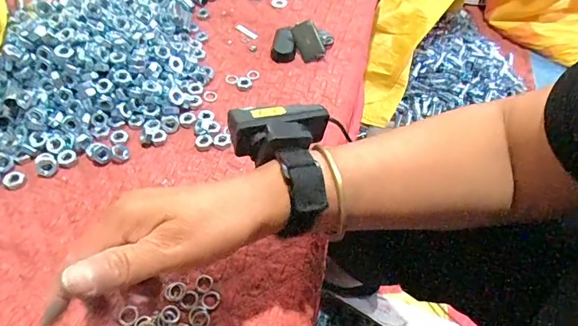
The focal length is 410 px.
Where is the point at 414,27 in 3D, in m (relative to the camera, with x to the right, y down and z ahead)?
(0.327, -0.353, 1.054)

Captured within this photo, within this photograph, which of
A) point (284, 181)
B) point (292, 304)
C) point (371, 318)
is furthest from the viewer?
point (371, 318)

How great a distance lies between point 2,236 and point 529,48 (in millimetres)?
1352

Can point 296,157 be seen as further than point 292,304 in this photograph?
No

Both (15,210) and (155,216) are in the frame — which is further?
(15,210)

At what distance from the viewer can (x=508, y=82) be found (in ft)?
3.662

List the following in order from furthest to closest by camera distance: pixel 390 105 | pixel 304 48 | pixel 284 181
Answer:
1. pixel 390 105
2. pixel 304 48
3. pixel 284 181

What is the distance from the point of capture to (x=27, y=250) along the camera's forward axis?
0.335 m

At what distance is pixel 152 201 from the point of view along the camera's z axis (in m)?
0.239

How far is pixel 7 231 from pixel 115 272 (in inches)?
7.82

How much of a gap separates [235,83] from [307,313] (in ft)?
0.870

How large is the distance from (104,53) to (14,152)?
0.416 feet

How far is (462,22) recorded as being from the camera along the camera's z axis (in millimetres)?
1282

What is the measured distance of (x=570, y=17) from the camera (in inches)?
46.62

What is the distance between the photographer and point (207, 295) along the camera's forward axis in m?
0.319

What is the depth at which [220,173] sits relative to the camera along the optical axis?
391 mm

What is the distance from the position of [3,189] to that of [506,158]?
419mm

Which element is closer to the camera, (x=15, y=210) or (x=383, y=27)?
(x=15, y=210)

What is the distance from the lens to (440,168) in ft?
0.919

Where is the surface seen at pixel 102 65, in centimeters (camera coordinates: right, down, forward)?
(-18.8, -9.8, 40.9)

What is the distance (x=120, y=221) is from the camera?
23.5cm

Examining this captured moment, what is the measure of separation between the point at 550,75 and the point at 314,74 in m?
1.009

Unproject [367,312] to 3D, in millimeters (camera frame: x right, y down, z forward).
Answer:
(141, 267, 729)
